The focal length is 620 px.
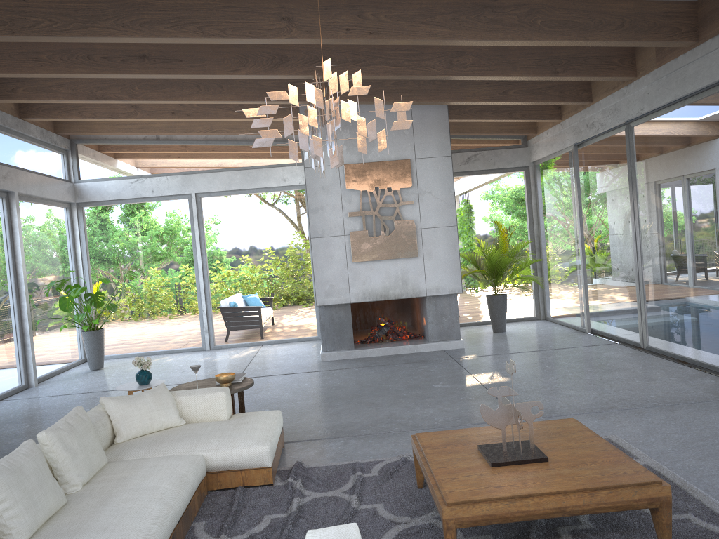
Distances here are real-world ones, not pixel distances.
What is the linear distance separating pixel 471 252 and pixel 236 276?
161 inches

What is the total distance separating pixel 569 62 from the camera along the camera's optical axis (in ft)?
22.4

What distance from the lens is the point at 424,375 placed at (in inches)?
282

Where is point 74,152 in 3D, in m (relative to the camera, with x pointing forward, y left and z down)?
(10.44, 4.77, -1.96)

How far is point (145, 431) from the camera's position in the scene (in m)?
4.45

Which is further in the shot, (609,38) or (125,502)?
(609,38)

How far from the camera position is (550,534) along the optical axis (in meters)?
3.13

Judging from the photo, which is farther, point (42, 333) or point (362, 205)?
point (42, 333)

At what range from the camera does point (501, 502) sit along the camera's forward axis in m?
2.79

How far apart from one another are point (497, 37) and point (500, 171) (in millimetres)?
5295

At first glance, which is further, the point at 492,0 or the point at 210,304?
the point at 210,304

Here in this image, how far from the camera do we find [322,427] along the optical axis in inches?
213

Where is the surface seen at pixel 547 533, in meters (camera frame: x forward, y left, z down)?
(3.13, -0.94, 1.33)

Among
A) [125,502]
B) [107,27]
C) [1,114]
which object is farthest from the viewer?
[1,114]

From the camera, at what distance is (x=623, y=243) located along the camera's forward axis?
788 centimetres

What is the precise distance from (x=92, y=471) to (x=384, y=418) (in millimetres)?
2595

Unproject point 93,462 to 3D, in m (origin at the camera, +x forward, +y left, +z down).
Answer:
(3.65, 1.56, 1.14)

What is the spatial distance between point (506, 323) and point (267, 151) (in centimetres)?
506

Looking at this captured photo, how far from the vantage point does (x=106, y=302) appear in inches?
417

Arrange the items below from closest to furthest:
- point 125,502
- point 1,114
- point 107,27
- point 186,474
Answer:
point 125,502, point 186,474, point 107,27, point 1,114

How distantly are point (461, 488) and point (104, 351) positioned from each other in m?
7.98

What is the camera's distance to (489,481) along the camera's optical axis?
3.00 metres

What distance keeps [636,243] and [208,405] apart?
17.9 ft
